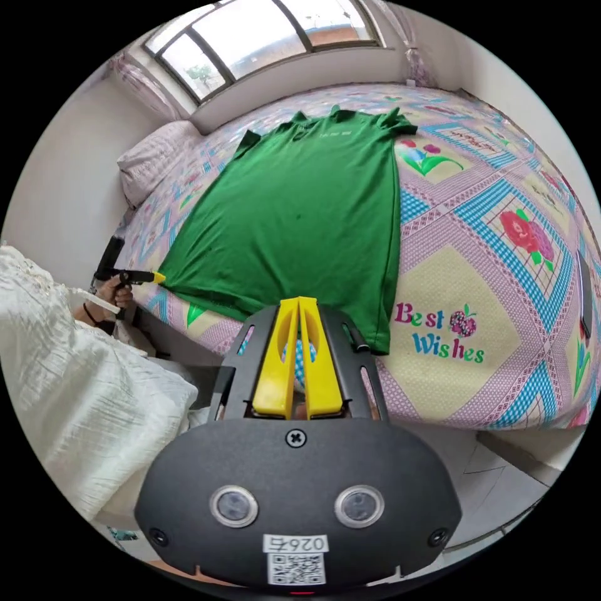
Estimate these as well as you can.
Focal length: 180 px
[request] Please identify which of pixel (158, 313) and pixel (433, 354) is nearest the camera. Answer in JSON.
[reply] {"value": "pixel (433, 354)"}
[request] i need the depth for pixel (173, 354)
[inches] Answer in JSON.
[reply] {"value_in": 61.1}
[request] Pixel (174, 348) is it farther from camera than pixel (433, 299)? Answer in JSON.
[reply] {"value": true}
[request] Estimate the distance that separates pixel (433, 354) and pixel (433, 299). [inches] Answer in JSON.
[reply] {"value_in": 3.0}
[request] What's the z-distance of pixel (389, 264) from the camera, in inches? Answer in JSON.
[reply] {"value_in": 9.4}
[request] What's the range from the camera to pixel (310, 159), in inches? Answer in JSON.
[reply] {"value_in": 14.7}
